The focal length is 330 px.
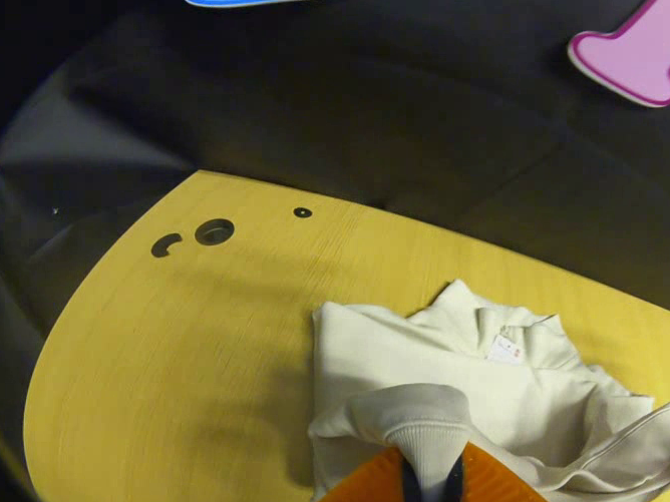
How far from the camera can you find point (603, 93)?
181mm

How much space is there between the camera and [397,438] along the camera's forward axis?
0.11 m

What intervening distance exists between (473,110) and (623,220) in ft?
0.82

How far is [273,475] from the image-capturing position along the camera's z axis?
0.20m

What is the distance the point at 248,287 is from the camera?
357 mm

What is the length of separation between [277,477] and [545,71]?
444mm

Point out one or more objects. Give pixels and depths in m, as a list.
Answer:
- light wooden table [178, 355]: 0.281 m

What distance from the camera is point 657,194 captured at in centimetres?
22.4

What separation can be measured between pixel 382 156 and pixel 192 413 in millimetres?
352

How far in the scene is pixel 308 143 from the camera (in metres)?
0.37

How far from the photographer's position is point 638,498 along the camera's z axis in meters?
0.07

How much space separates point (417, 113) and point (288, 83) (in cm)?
14.3

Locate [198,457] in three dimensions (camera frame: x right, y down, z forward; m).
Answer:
(-0.137, 0.182, 0.204)

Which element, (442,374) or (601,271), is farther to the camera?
(601,271)

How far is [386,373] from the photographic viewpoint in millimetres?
260

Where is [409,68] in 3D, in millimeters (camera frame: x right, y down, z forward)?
(49, -191, 245)

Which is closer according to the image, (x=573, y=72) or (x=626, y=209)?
(x=573, y=72)
